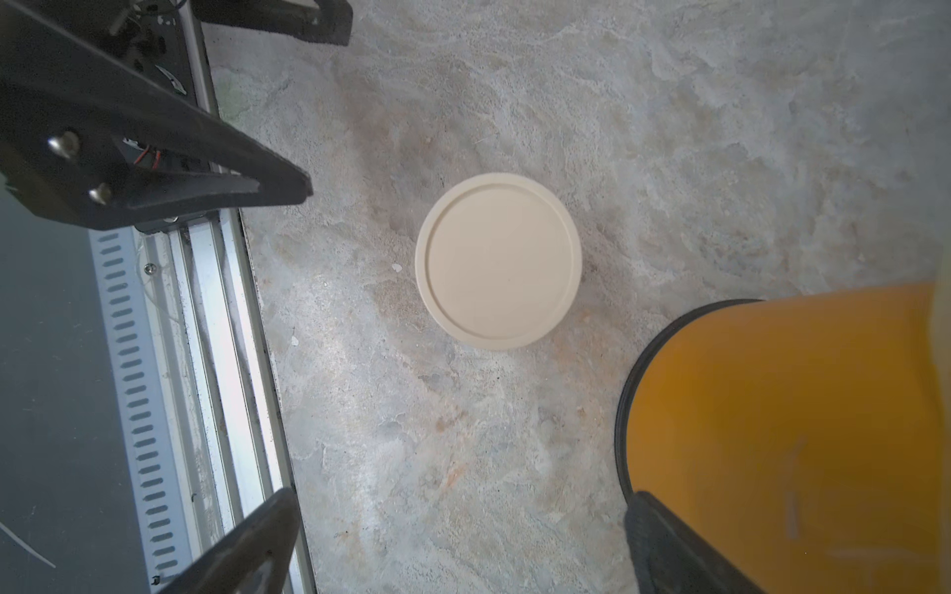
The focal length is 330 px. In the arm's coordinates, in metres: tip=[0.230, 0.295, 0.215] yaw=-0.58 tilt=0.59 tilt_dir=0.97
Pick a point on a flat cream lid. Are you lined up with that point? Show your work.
Flat cream lid: pixel (499, 261)
Where the gripper would land: (462, 402)
Offset right in the picture ≈ 0.016 m
Offset up in the picture ≈ 0.081 m
Picture right, in the arm's axes = (cos(yaw), sin(yaw)) = (cos(-0.58), sin(-0.58)) = (0.836, -0.548)
Picture up, in the arm's axes = (-sin(yaw), cos(yaw)) = (0.548, 0.836)
Move = offset right × picture right + offset up × picture up = 0.016 × (0.836, -0.548) + 0.081 × (0.548, 0.836) = (0.058, 0.059) m
Target = tip + move = (0.230, 0.295) + (0.058, 0.059) = (0.288, 0.354) m
Length of the move = √(0.058² + 0.059²) = 0.083 m
Lined up (within 0.02 m)? 0.083 ≥ 0.02, so no
